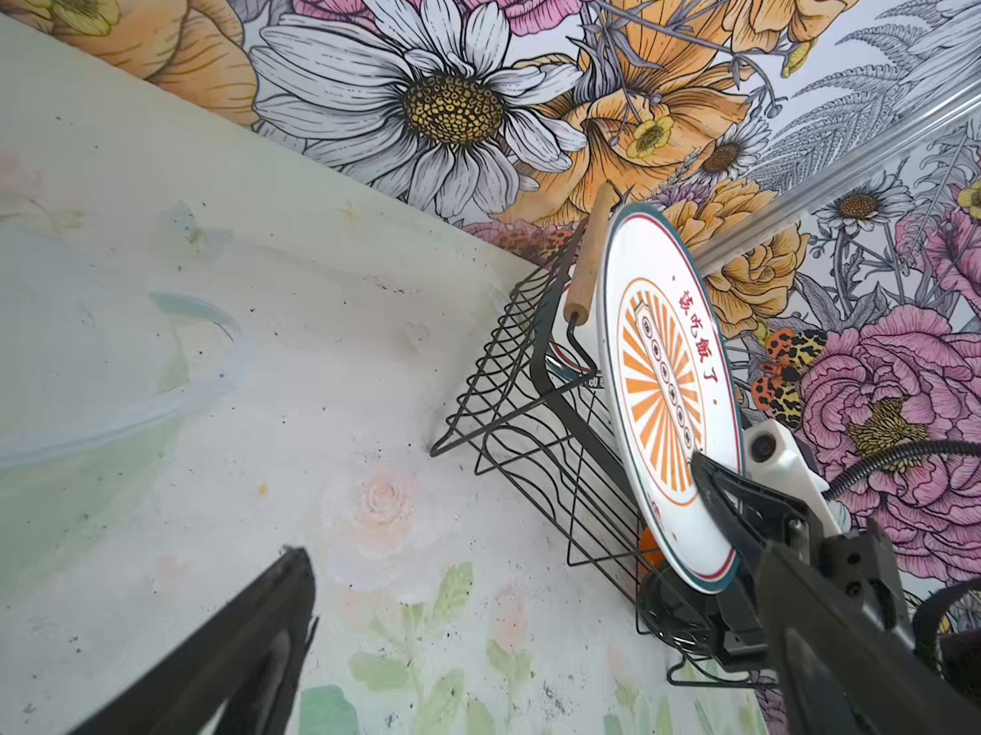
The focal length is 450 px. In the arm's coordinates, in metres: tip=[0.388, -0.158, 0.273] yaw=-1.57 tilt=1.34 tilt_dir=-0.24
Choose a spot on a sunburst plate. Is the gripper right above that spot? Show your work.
Sunburst plate: pixel (667, 404)
Where the gripper would land: (151, 709)
Gap right in the picture ≈ 0.119 m
Gap up in the picture ≈ 0.108 m
Picture right, in the arm's axes = (cos(yaw), sin(yaw)) = (cos(-1.57), sin(-1.57)) = (0.001, -1.000)
Picture up, in the arm's axes = (-sin(yaw), cos(yaw)) = (1.000, 0.001)
Move = gap right × picture right + gap up × picture up = 0.119 × (0.001, -1.000) + 0.108 × (1.000, 0.001) = (0.108, -0.119) m
Goal = tip + move = (0.388, -0.158) + (0.108, -0.119) = (0.496, -0.277) m
Distance to move = √(0.108² + (-0.119)²) = 0.161 m
Lined up (within 0.02 m)? 0.161 ≥ 0.02, so no
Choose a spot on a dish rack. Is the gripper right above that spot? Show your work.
Dish rack: pixel (510, 384)
Where the gripper would land: (151, 709)
Gap right in the picture ≈ 0.216 m
Gap up in the picture ≈ 0.295 m
Picture right, in the arm's axes = (cos(yaw), sin(yaw)) = (cos(-1.57), sin(-1.57)) = (0.001, -1.000)
Picture up, in the arm's axes = (-sin(yaw), cos(yaw)) = (1.000, 0.001)
Move = gap right × picture right + gap up × picture up = 0.216 × (0.001, -1.000) + 0.295 × (1.000, 0.001) = (0.295, -0.216) m
Goal = tip + move = (0.388, -0.158) + (0.295, -0.216) = (0.683, -0.374) m
Distance to move = √(0.295² + (-0.216)²) = 0.366 m
Lined up (within 0.02 m)? 0.366 ≥ 0.02, so no
